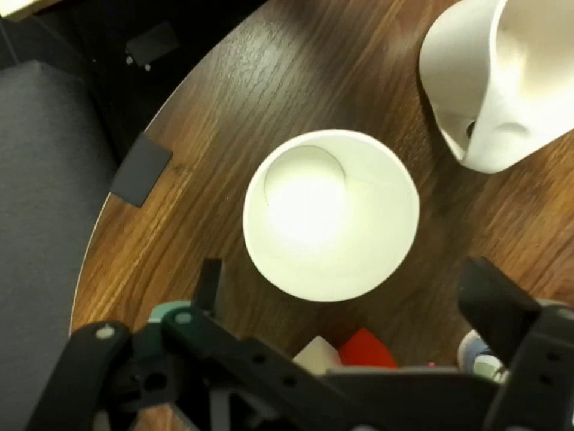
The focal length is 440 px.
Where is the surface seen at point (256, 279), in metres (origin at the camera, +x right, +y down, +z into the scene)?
(-0.025, 0.051, 0.352)

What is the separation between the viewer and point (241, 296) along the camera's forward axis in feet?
1.16

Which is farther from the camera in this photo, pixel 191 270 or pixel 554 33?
pixel 191 270

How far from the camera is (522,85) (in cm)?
30.3

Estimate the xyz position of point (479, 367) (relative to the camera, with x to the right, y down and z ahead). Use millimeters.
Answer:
(145, 115, 341)

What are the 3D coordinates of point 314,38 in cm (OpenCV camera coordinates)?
(1.9, -12.5, 31.1)

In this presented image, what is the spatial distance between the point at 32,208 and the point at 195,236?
30.60 inches

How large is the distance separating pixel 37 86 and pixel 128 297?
31.24 inches

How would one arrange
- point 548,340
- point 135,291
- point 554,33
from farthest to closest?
point 135,291, point 554,33, point 548,340

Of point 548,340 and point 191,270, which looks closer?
point 548,340

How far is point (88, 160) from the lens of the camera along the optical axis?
3.293 feet

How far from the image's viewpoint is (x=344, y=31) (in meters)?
0.31

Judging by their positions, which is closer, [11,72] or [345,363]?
[345,363]

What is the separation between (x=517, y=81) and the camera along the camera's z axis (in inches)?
12.17

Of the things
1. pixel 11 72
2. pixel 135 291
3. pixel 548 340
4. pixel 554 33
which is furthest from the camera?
pixel 11 72

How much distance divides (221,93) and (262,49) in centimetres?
4.2

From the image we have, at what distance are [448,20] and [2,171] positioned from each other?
0.95 m

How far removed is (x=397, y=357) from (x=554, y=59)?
24.8 centimetres

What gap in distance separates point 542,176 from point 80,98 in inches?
40.64

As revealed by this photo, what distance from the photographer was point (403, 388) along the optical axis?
0.09 m

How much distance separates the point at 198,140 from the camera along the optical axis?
321 mm

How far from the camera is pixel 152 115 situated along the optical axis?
4.244 ft

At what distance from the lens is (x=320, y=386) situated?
0.08m
